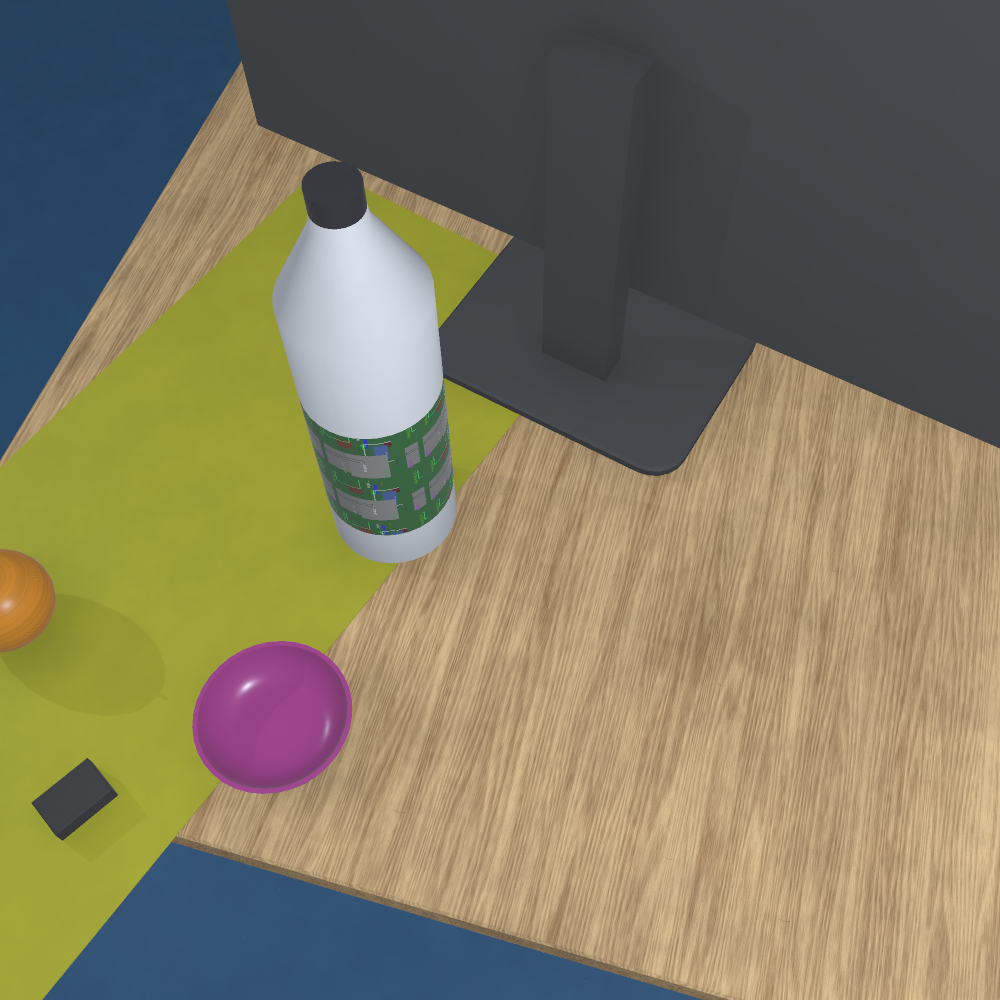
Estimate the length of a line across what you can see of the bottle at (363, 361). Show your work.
True span ≈ 8.5 cm
Edges: (294, 382), (439, 340)
Span in pixels = √((439 - 294)² + (382 - 340)²) = 151 px
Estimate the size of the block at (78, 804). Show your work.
True span ≈ 3.1 cm
Edges: (59, 780), (89, 818)
Span in pixels = √((89 - 59)² + (818 - 780)²) = 48 px
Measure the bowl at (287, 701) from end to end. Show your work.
True span ≈ 10.0 cm
Edges: (214, 775), (330, 659)
Span in pixels = √((330 - 214)² + (775 - 659)²) = 164 px
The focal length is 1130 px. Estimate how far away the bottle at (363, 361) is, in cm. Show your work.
Depth = focal length × true span / span in pixels = 1130 × 8.5 / 151 = 63.6 cm
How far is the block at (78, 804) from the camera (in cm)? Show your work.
Depth = focal length × true span / span in pixels = 1130 × 3.1 / 48 = 73.0 cm
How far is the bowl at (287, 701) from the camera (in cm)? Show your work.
Depth = focal length × true span / span in pixels = 1130 × 10.0 / 164 = 68.9 cm
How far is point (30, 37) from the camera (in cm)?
252.7
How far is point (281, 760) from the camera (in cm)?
71.5
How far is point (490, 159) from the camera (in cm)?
77.5
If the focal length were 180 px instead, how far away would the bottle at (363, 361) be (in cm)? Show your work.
Depth = focal length × true span / span in pixels = 180 × 8.5 / 151 = 10.1 cm
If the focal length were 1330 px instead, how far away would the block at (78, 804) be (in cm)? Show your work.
Depth = focal length × true span / span in pixels = 1330 × 3.1 / 48 = 85.9 cm
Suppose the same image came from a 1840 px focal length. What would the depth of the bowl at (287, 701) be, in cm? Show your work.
Depth = focal length × true span / span in pixels = 1840 × 10.0 / 164 = 112.2 cm
